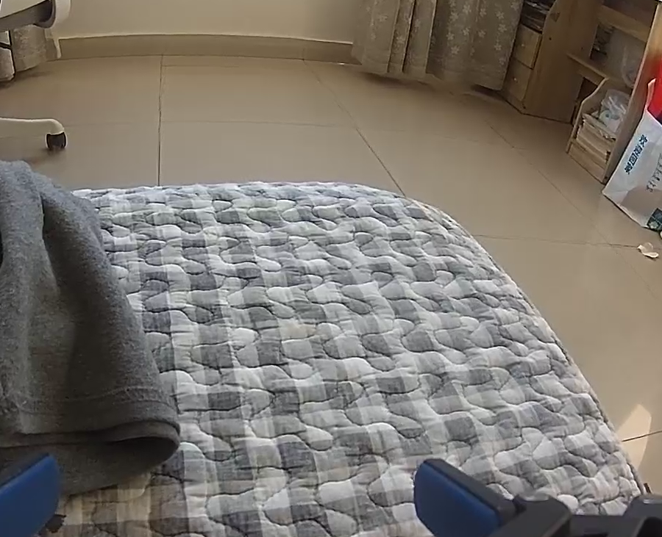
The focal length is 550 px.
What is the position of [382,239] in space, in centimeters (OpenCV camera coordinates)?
(3.9, -2.2, 41.4)

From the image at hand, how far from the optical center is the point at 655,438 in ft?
2.819

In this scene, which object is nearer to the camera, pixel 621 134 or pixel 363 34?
pixel 621 134

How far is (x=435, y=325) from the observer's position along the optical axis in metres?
0.346

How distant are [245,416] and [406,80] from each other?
2.145 meters

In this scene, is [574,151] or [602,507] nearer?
[602,507]

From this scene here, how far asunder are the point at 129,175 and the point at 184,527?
3.807ft

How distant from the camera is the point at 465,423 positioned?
28.4 cm

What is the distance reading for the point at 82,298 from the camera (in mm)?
230

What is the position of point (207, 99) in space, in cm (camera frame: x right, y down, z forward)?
(-38.4, -55.9, 169.9)

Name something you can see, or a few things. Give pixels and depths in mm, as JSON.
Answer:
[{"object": "desk", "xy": [630, 31], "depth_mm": 1830}]

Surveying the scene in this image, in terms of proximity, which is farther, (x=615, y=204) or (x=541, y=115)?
(x=541, y=115)

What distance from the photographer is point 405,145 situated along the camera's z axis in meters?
1.650

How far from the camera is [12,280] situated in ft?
0.630

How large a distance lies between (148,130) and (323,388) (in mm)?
1351

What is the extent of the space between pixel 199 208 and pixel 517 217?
1.179m

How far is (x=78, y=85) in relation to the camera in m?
1.685

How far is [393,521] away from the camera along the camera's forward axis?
22.9 cm
